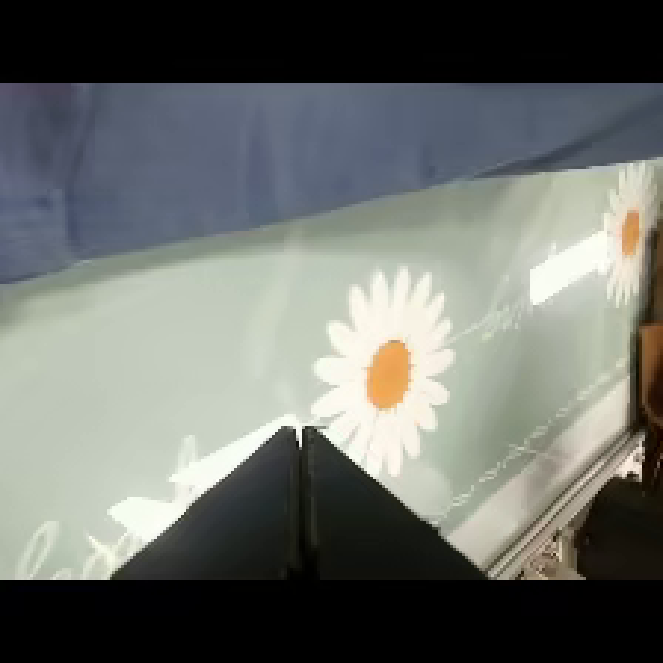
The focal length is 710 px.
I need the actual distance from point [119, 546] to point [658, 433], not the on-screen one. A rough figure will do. 55 cm
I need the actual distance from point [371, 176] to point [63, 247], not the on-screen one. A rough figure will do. 16 cm
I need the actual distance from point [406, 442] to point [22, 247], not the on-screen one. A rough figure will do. 25 cm
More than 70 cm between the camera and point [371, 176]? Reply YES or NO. NO
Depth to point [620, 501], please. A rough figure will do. 57 cm
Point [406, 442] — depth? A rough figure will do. 41 cm
